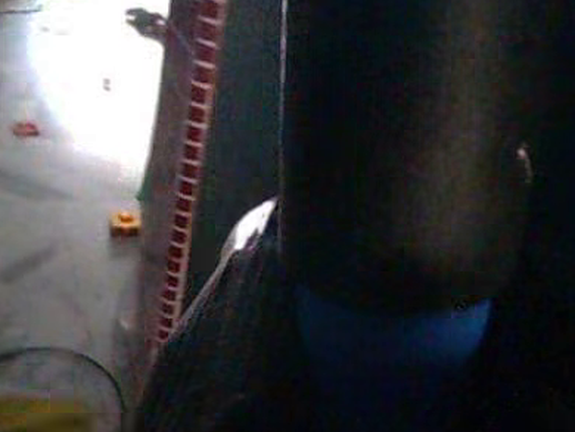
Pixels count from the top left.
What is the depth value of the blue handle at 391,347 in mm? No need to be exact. Its depth is about 66 millimeters.
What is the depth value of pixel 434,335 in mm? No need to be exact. Its depth is about 63 millimeters.
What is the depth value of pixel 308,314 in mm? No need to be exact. Its depth is about 65 millimeters.
